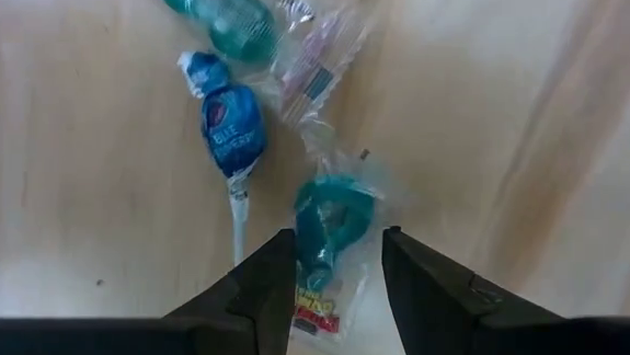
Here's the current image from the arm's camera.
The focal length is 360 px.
Prompt: What's the depth of point x=517, y=87 in this frame, in mm?
Response: ~102 mm

Prompt: Check: point x=78, y=190 nearer than 300 mm to camera? Reply YES or NO.
Response: YES

Prompt: Estimate the distance that separates point x=78, y=190 and point x=574, y=138. (Unit: mm)
Response: ~166 mm

Prompt: distance camera point x=525, y=145
(Unit: mm)
Response: ~105 mm

Prompt: how far between point x=43, y=70 and point x=525, y=145
(Unit: mm)
Response: ~159 mm

